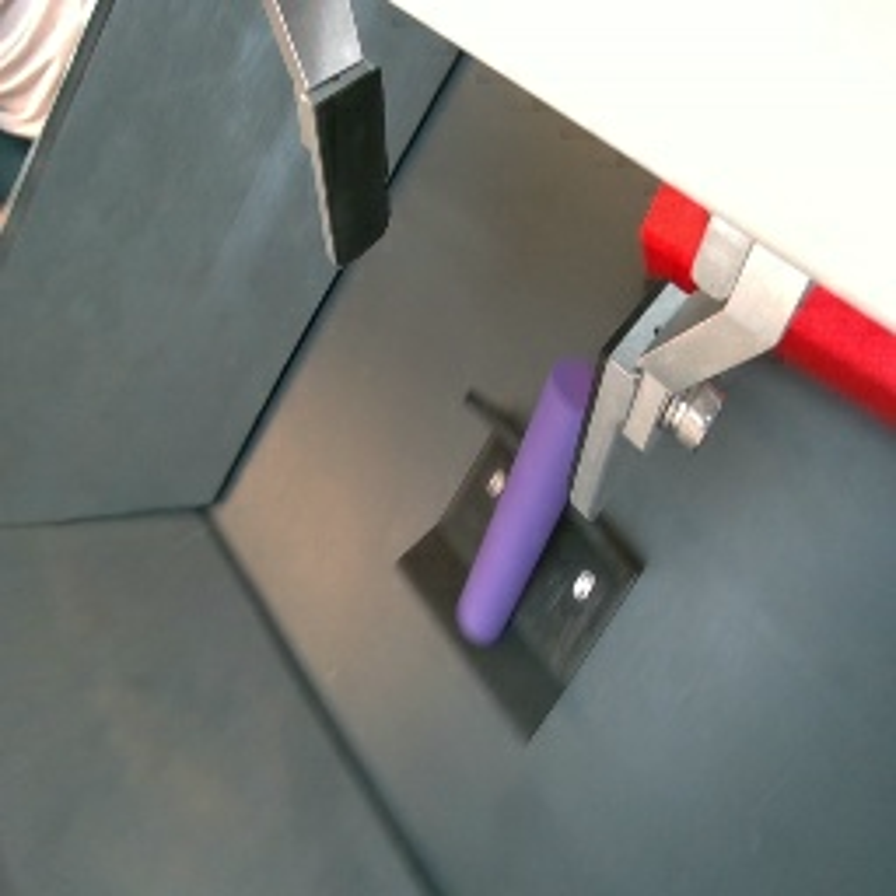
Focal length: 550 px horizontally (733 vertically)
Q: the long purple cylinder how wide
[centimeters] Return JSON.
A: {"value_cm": 2.8}
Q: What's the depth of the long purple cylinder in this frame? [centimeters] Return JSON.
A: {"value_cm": 27.8}
